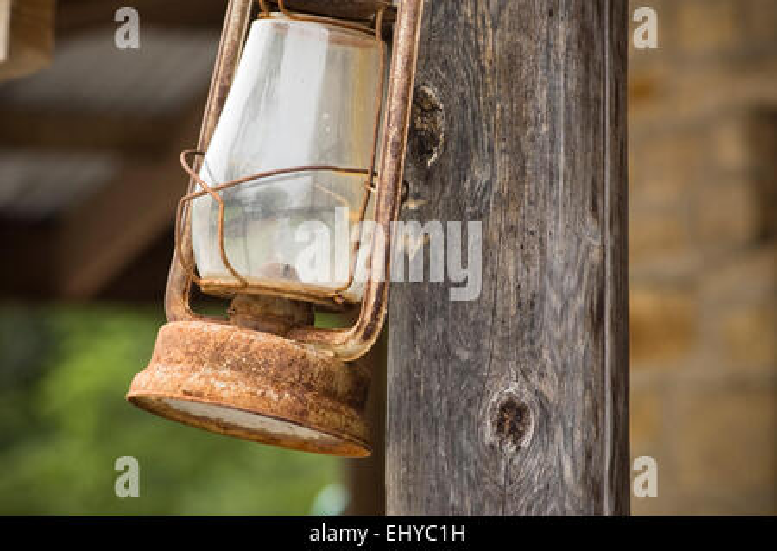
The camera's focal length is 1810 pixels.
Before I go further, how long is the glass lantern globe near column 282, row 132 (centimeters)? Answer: Approximately 12.8 centimeters.
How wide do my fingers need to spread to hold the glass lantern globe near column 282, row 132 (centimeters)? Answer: Close to 7.6 centimeters.
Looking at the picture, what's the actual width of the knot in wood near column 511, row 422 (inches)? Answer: About 0.8 inches.
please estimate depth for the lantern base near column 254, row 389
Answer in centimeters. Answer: Estimated at 85.1 centimeters.
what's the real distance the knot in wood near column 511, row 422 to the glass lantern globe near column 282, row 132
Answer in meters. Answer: Estimated: 0.186 meters.
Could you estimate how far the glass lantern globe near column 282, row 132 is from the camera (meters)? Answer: Its depth is about 0.877 meters.
